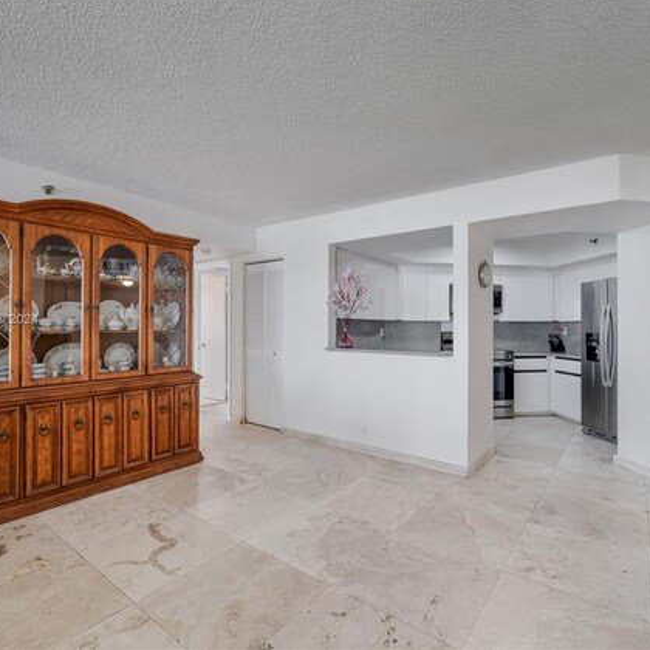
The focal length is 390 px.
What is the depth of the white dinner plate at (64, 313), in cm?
285.0
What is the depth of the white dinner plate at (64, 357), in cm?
285.4
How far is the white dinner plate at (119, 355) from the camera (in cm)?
310.9
